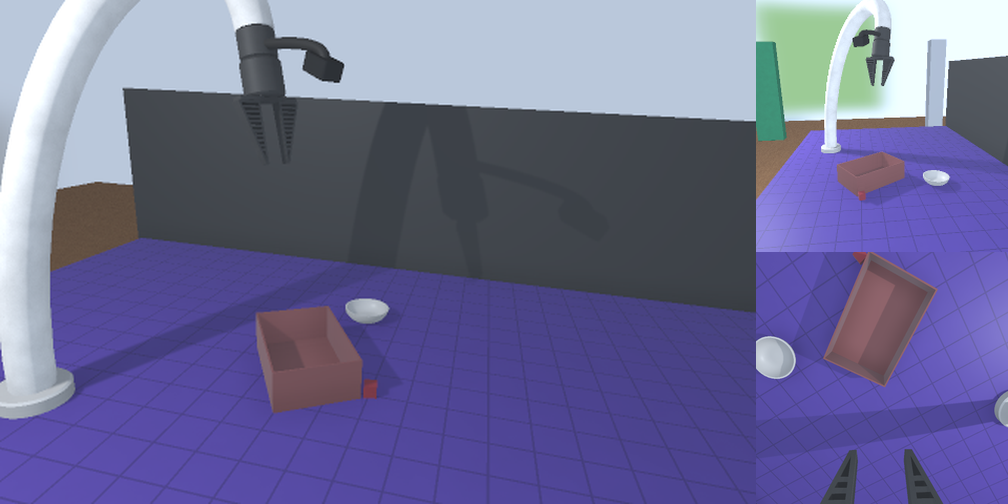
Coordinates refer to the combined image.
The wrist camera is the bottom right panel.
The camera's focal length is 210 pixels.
The distance from the camera to point [761, 308] is 395mm.
Checking point [899, 452] against the cube near [860, 257], the farther from the camera turns out to be point [899, 452].
From where the picture was taken, point [931, 321] is about 407mm away.
The 3D distance between the bowl near [773, 357] and the cube near [860, 257] comes to 252mm.
Going straight from the bin near [878, 320] to point [846, 361] covers 101mm.
